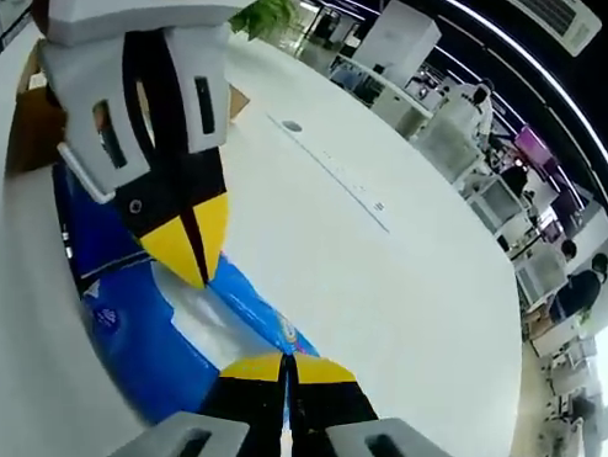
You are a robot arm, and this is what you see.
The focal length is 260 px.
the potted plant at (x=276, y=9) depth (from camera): 0.497 metres
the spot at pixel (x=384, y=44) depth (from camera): 3.951 metres
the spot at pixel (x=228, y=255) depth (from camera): 0.217 metres
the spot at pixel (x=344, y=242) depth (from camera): 0.304 metres
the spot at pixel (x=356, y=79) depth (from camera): 3.730 metres
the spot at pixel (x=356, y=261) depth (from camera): 0.292 metres
